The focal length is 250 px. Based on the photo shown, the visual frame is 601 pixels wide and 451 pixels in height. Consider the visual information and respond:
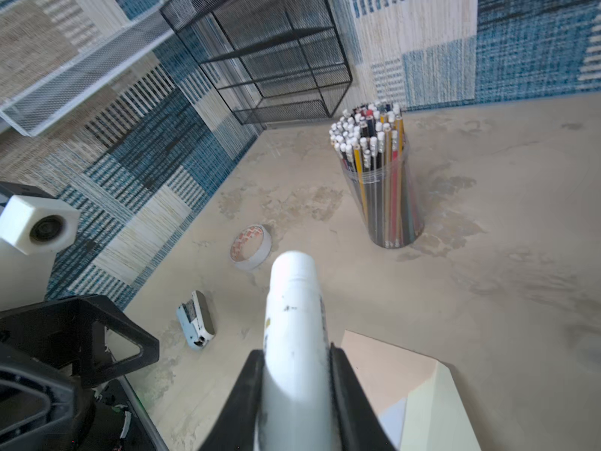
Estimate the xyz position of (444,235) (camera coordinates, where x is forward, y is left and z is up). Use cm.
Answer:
(36.6, -20.6, -1.3)

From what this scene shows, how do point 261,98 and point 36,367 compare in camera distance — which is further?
point 261,98

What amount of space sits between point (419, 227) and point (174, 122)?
67.7 cm

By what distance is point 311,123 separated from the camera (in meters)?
0.739

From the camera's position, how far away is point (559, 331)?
0.258m

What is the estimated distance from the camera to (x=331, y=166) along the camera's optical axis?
0.577 metres

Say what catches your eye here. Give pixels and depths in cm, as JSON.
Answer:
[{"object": "cap", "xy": [293, 265], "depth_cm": 11.2}]

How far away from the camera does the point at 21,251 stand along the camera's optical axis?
0.166 metres

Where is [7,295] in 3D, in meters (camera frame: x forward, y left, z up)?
(0.169, 0.199, -0.044)

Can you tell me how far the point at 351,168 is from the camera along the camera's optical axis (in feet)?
0.982

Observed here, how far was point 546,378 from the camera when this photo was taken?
24.3 cm

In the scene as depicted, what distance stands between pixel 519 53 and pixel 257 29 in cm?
54.5

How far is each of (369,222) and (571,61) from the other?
408 millimetres

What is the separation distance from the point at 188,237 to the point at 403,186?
1.845ft

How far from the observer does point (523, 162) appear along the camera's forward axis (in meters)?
0.378

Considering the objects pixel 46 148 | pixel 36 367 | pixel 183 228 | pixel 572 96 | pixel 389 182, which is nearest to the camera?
pixel 36 367

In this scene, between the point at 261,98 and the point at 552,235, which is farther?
the point at 261,98

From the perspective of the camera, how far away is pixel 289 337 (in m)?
0.087
